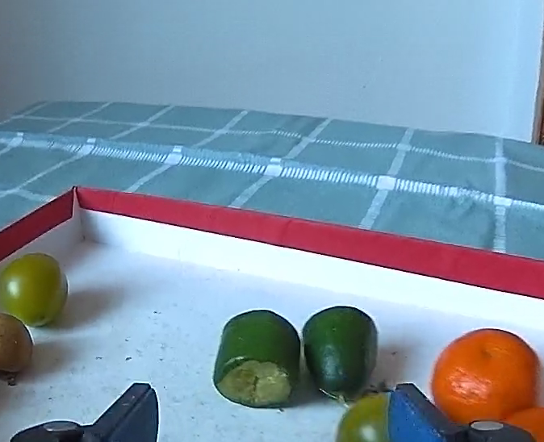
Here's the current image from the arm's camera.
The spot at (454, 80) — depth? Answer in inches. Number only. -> 33
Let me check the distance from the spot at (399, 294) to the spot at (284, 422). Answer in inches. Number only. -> 4
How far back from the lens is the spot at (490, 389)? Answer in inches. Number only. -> 8
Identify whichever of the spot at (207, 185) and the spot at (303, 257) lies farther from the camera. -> spot at (207, 185)
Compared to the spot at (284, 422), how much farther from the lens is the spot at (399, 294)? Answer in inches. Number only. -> 3
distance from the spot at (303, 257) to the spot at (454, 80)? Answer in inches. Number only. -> 24
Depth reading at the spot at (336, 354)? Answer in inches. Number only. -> 9
